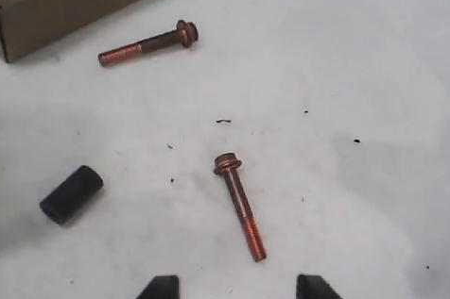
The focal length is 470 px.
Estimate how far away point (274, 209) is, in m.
0.309
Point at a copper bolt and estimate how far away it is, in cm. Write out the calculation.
Pixel: (227, 162)
Edges: (222, 154), (264, 247)
Size in the image = sqrt((264 - 222)^2 + (247 - 154)^2) = 102 px
True size: about 6.5 cm
Depth = focal length * true size / size in the image = 470 * 6.5 / 102 = 30.0 cm
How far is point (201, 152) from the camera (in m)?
0.309
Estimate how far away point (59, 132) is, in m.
0.282
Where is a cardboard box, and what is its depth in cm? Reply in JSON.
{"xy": [19, 21], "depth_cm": 26.6}
